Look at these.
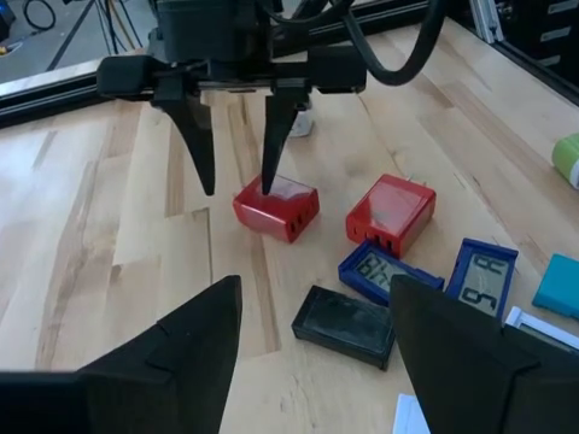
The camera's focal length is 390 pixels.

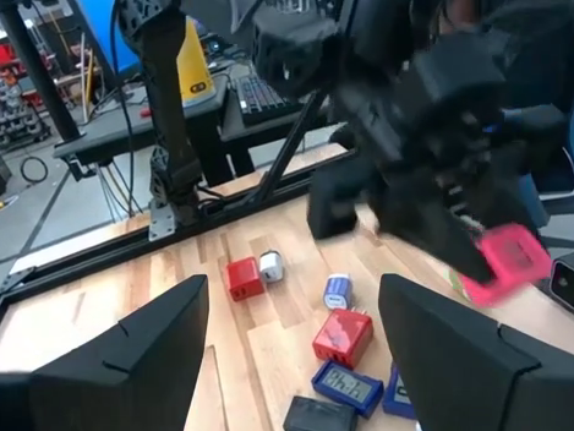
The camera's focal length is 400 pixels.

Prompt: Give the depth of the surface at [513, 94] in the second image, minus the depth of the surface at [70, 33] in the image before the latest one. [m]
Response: -2.74 m.

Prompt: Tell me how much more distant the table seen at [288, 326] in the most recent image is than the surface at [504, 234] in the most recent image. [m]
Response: ~0.24 m.

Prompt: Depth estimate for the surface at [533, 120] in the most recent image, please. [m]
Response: ~0.28 m.

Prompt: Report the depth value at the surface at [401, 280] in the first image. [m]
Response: ~0.10 m.

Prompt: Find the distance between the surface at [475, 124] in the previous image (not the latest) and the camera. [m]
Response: ~0.38 m.

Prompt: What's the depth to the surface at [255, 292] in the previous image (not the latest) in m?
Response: ~0.29 m.

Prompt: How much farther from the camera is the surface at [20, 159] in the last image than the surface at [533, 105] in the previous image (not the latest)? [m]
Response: 4.64 m.

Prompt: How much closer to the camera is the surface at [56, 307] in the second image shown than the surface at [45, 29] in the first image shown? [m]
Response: 3.28 m.

